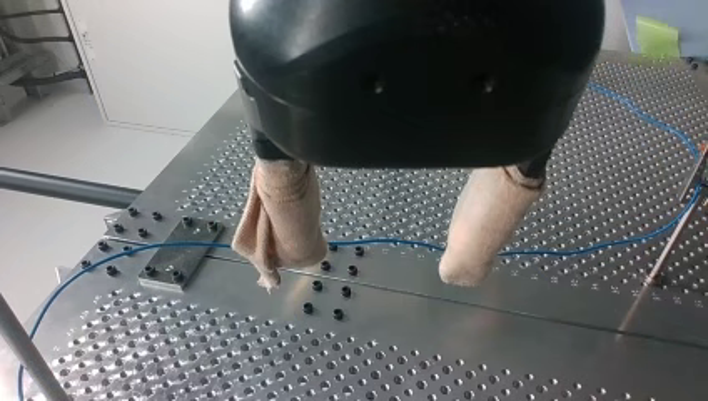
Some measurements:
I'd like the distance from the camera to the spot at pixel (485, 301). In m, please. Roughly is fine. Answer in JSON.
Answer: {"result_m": 0.51}
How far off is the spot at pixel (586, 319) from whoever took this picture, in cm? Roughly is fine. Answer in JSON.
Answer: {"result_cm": 49}
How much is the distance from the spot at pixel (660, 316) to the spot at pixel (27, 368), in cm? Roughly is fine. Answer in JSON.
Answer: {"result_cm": 54}
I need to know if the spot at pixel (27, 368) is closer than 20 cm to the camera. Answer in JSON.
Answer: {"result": false}
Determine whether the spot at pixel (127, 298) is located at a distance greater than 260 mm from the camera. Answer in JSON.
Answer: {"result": true}
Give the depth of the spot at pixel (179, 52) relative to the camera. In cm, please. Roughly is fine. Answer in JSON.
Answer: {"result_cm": 178}
